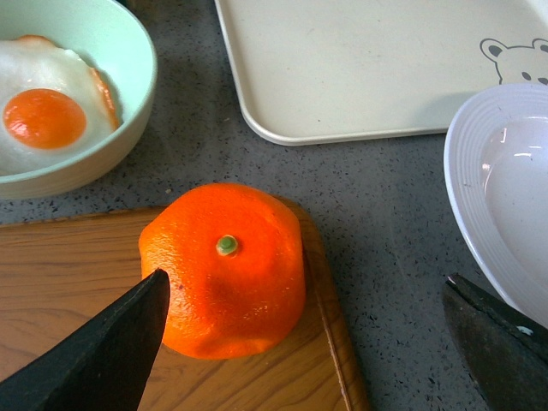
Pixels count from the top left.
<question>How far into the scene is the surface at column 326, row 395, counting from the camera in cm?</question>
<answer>16.2cm or so.</answer>
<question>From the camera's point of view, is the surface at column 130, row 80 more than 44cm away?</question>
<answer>no</answer>
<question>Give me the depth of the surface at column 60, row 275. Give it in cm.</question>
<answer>Its depth is about 16.3cm.</answer>
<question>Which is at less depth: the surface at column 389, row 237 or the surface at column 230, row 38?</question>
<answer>The surface at column 389, row 237, by the look of it.</answer>
